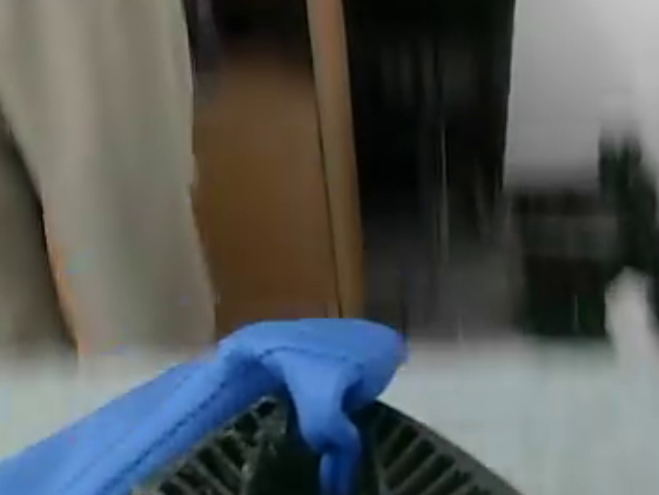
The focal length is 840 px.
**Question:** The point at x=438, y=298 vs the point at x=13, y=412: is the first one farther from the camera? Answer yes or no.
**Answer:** yes

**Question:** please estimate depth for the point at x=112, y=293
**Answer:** roughly 85.8 centimeters

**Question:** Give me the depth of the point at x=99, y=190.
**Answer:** roughly 79.0 centimeters

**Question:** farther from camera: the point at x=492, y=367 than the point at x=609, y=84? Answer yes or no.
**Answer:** no

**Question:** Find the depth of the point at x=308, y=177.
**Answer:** roughly 113.0 centimeters

